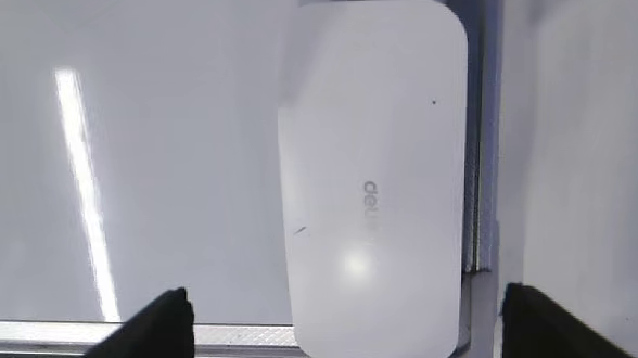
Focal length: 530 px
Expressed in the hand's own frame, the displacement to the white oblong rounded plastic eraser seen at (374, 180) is 1.1 centimetres right, 0.8 centimetres up and 6.6 centimetres forward.
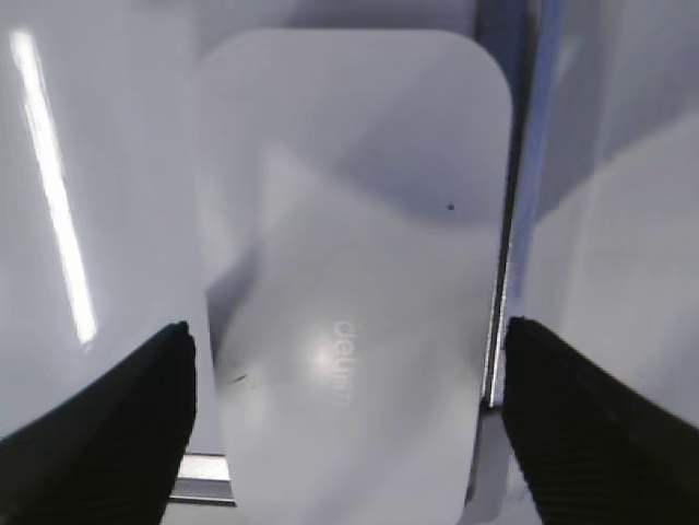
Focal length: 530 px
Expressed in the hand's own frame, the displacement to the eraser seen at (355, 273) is 0.2 centimetres right, 1.9 centimetres up and 0.3 centimetres forward.
